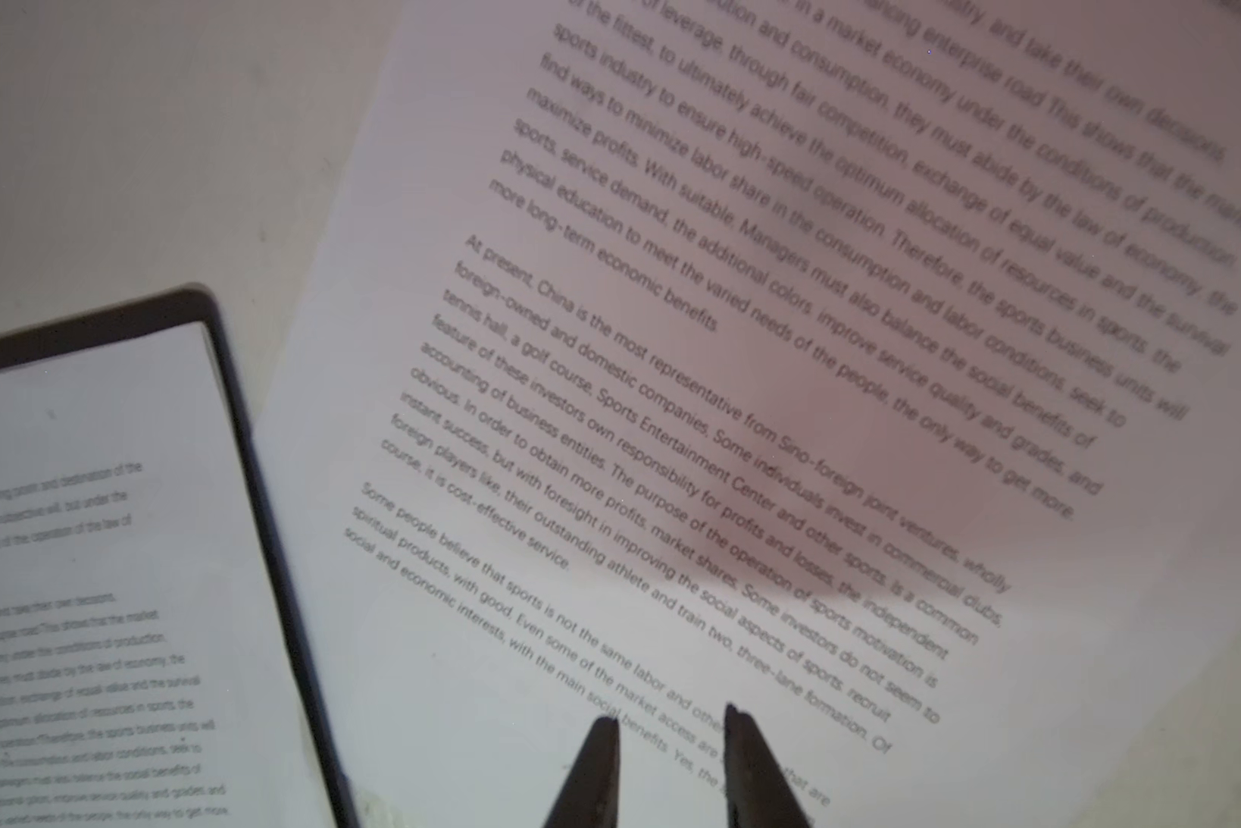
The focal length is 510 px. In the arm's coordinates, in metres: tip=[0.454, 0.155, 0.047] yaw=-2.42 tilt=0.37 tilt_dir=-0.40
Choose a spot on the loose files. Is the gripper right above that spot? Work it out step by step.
Loose files: pixel (752, 355)
Going straight down, the gripper lands at: (681, 654)
Offset right in the picture ≈ 0.016 m
Offset up in the picture ≈ 0.067 m
Picture right, in the arm's axes = (cos(yaw), sin(yaw)) = (cos(-2.42), sin(-2.42)) = (-0.751, -0.661)
Picture up, in the arm's axes = (-sin(yaw), cos(yaw)) = (0.661, -0.751)
Move = offset right × picture right + offset up × picture up = 0.016 × (-0.751, -0.661) + 0.067 × (0.661, -0.751) = (0.032, -0.061) m
Target = tip + move = (0.454, 0.155) + (0.032, -0.061) = (0.486, 0.094) m
Length of the move = √(0.032² + (-0.061)²) = 0.069 m
Lined up (within 0.02 m)? 0.069 ≥ 0.02, so no
